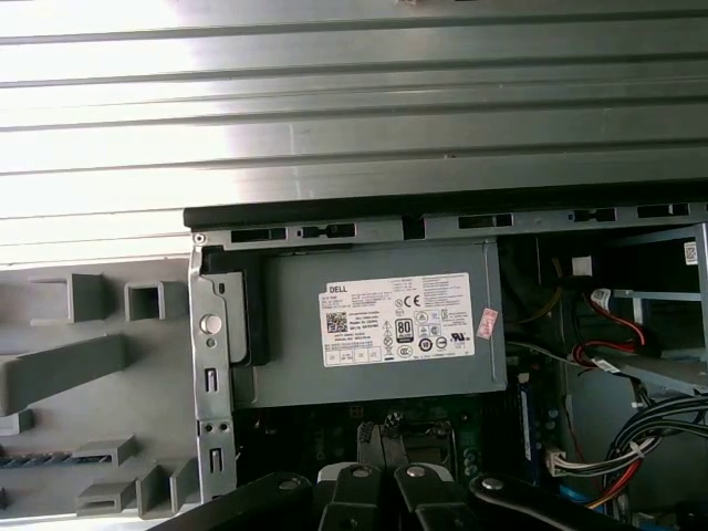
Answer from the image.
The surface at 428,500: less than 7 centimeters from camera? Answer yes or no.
No
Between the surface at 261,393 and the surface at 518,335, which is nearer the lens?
The surface at 261,393
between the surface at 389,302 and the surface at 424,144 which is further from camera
The surface at 424,144
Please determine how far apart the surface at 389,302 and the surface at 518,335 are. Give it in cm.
19.4 centimeters
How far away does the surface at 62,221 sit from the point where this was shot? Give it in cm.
37.8 centimeters
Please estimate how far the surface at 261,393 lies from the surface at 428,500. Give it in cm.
14.3 centimeters
